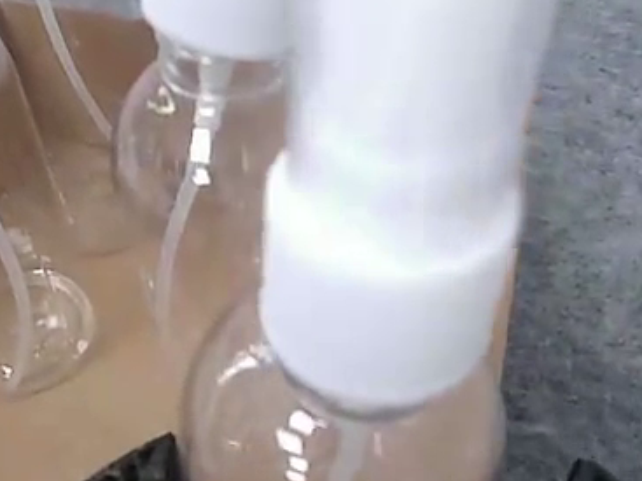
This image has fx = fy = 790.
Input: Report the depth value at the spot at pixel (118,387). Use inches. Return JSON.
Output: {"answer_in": 9}
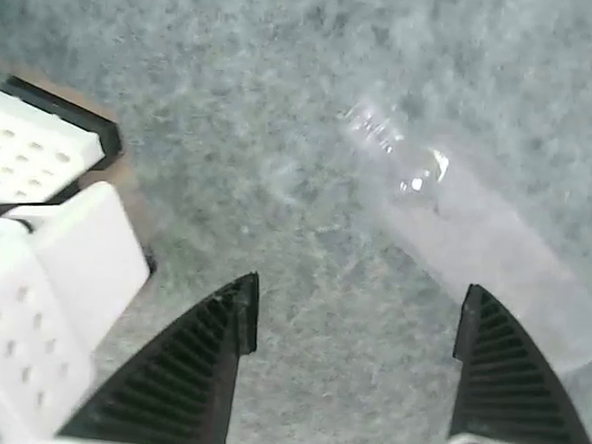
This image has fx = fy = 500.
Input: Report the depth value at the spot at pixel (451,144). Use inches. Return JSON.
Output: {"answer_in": 7}
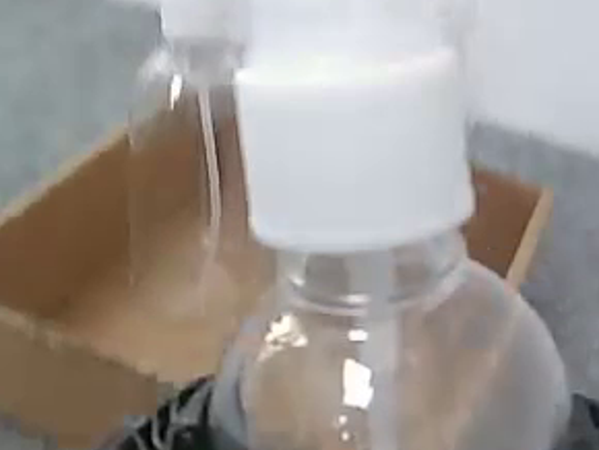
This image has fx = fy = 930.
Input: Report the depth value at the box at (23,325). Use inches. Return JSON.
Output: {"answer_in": 12}
